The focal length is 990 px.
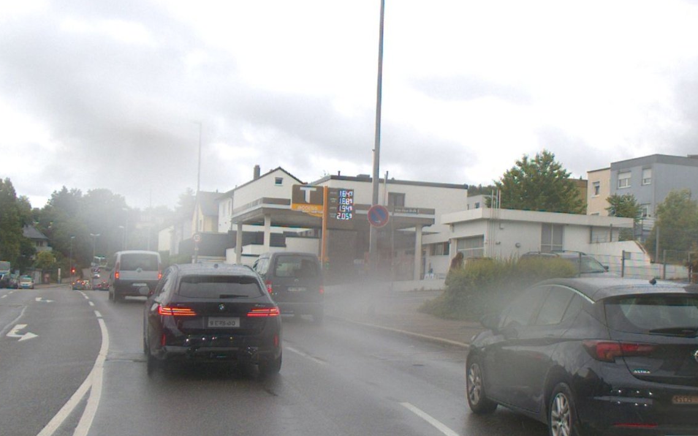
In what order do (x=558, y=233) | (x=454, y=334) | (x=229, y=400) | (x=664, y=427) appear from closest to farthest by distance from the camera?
1. (x=664, y=427)
2. (x=229, y=400)
3. (x=454, y=334)
4. (x=558, y=233)

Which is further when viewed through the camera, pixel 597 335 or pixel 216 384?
pixel 216 384

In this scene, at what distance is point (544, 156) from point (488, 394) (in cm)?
6292

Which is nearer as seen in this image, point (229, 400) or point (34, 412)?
point (34, 412)

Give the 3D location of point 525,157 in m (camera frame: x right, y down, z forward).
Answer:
(12.86, -4.23, 73.11)

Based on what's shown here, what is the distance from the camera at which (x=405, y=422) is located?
9630 mm

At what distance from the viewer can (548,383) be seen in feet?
24.3

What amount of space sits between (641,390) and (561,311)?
1.61 meters

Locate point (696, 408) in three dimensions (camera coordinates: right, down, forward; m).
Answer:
(2.51, 1.32, 7.20)

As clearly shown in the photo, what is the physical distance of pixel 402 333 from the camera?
2226cm

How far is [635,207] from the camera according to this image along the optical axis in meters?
65.2

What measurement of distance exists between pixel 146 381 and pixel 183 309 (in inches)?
38.7

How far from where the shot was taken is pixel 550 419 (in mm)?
8637

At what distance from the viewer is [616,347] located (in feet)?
24.1

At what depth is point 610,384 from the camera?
288 inches

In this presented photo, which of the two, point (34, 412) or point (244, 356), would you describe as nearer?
point (34, 412)

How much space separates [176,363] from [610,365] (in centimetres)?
719

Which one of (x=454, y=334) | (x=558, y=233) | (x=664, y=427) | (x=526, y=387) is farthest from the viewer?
(x=558, y=233)

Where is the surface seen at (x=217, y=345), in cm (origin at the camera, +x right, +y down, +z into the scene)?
(-170, 156, 1265)

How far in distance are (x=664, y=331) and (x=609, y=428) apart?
792 millimetres

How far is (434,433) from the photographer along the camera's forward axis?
9.05m

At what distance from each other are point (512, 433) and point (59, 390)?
531 centimetres

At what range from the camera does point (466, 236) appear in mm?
54210
